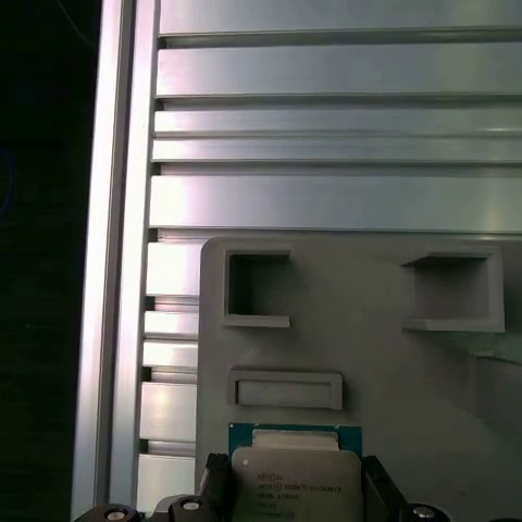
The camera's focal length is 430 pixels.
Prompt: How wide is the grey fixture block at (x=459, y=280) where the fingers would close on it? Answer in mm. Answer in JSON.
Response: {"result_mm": 44}

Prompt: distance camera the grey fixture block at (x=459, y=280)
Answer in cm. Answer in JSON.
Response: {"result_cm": 21.4}

